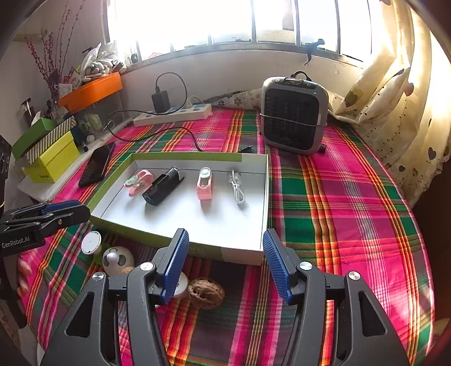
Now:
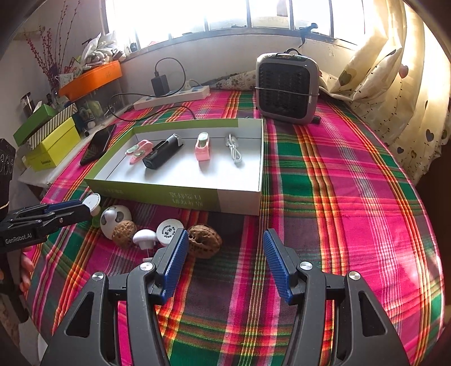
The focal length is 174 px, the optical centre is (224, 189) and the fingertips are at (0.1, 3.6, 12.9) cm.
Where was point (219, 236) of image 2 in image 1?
[222, 290]
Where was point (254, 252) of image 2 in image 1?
[255, 301]
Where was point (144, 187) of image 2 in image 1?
[145, 231]
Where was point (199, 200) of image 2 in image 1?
[202, 252]
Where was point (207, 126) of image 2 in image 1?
[209, 159]
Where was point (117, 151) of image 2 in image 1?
[116, 179]
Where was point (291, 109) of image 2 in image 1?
[296, 139]
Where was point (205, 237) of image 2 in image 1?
[209, 294]
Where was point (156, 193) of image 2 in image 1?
[157, 236]
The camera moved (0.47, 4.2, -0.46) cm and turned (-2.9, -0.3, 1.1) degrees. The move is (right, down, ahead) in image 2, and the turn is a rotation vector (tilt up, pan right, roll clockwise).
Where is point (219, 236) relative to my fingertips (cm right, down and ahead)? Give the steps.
In image 1: (222, 290)
Lens distortion: too large to triangulate
Depth ≈ 14.2 cm
Right of the camera ≈ -0.4 cm
Down from the camera ≈ 4.0 cm
From the fingertips = (right, down, depth) - fingertips = (-0.4, 4.0, 14.2) - (0.1, 3.6, 12.9) = (-0.5, 0.4, 1.3) cm
Would the fingertips close on that exact spot? maybe
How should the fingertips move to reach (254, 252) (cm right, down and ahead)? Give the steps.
In image 1: (255, 301)
Lens distortion: too large to triangulate
Depth ≈ 14.4 cm
Right of the camera ≈ 2.7 cm
Down from the camera ≈ 5.6 cm
From the fingertips = (right, down, depth) - fingertips = (2.7, 5.6, 14.4) - (0.1, 3.6, 12.9) = (2.6, 2.0, 1.5) cm
Would the fingertips close on that exact spot? no
